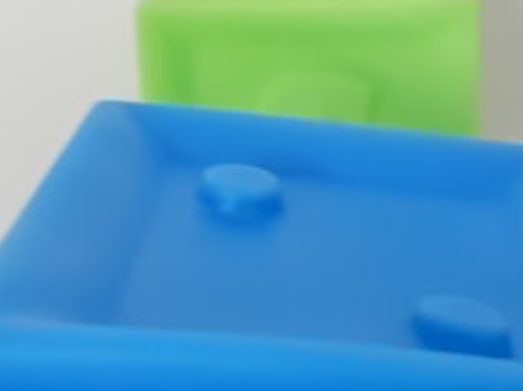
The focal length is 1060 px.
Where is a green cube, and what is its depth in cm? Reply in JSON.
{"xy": [358, 38], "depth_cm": 16.7}
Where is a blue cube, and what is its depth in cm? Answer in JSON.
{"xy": [270, 364], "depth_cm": 6.9}
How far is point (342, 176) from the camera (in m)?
0.102
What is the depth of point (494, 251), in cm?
9.2
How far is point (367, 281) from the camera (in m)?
0.083
